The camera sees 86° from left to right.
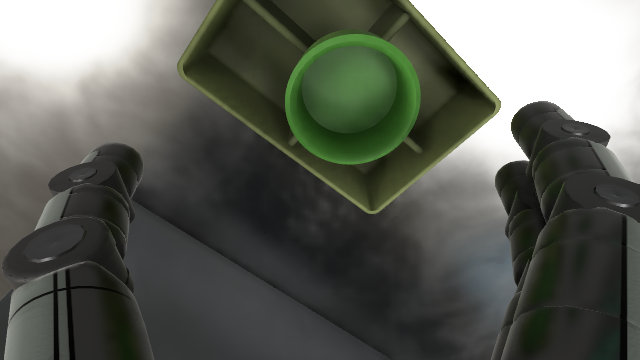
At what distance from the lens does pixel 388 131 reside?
152 mm

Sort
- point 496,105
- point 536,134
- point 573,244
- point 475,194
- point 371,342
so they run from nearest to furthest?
point 573,244 → point 536,134 → point 496,105 → point 475,194 → point 371,342

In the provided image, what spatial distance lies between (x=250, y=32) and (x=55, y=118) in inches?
5.50

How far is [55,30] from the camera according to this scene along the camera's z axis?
0.191 m

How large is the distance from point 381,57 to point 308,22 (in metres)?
0.059

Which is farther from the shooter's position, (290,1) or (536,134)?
(290,1)

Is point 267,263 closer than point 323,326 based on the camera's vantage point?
Yes

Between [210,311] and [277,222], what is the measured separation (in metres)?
0.077

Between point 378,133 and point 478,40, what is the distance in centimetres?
9.0

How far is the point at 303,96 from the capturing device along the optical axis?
0.157 meters

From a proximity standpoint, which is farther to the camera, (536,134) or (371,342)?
(371,342)

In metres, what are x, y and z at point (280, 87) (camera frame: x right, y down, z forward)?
(-0.023, -0.055, 0.204)

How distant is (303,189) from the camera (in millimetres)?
247

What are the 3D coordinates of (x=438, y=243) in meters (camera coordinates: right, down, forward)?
(0.094, 0.050, 0.273)

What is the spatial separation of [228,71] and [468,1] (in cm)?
13.4

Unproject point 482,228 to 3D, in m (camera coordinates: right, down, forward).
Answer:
(0.124, 0.037, 0.264)

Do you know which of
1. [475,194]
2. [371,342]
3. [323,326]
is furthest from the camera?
[371,342]

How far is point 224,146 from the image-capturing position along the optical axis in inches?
9.00

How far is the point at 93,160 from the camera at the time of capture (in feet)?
0.372

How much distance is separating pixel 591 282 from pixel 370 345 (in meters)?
0.335

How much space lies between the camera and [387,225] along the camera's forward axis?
0.264 m

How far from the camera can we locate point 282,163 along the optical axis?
9.26 inches

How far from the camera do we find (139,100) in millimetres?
212
